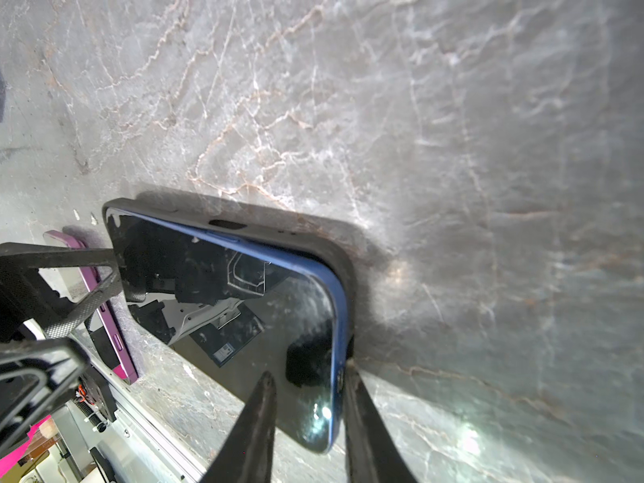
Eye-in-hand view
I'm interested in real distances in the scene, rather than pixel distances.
straight-line distance the point at column 180, row 309 to the point at column 473, row 158 ... 13.1 cm
the point at column 174, row 261 to the point at column 428, row 290 depth separation ... 3.6 cm
the point at column 473, row 158 range from camera ... 6.4 cm
distance from the point at column 457, row 87 to the point at column 428, row 290 ... 4.9 cm
excess range of the point at column 180, row 309 relative to the point at column 494, row 402 ... 4.6 cm
lens-to-point at column 616, row 57 distance ... 4.9 cm
